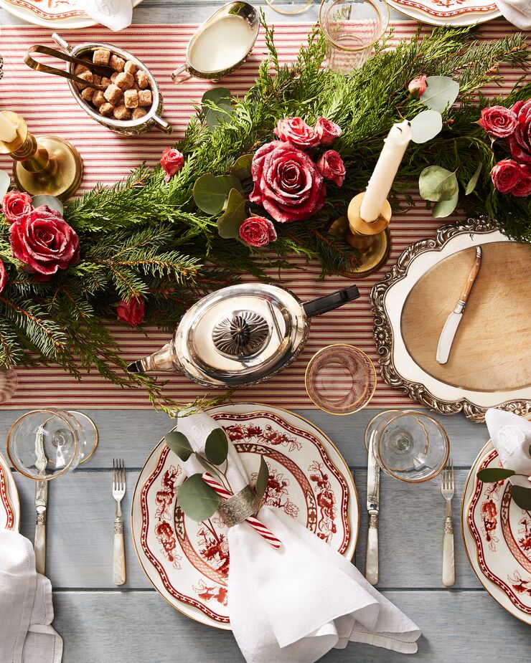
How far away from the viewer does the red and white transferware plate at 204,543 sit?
35.0 inches.

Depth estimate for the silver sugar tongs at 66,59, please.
31.5 inches.

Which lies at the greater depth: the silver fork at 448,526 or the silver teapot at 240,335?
The silver fork.

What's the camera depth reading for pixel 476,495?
34.8 inches.

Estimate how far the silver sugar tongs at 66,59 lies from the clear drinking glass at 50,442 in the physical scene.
17.6 inches.

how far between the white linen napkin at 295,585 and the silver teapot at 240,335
12.2 inches.

